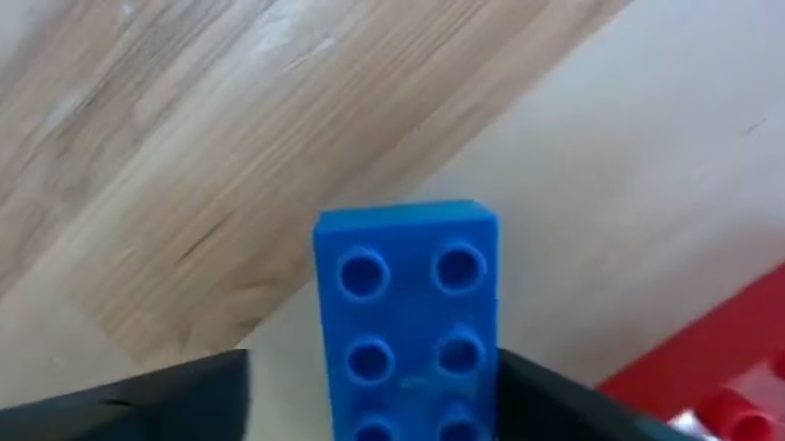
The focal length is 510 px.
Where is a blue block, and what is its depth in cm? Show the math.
Location: (405, 257)
Edges: (328, 368), (496, 359)
Apparent span = sqrt((496 - 328)^2 + (368 - 359)^2) = 168 px
Physical span: about 2.8 cm
Distance = focal length * physical span / apparent span = 510 * 2.8 / 168 = 8.5 cm
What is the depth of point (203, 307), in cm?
10.5
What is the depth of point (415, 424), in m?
0.089
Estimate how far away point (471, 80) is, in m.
0.090
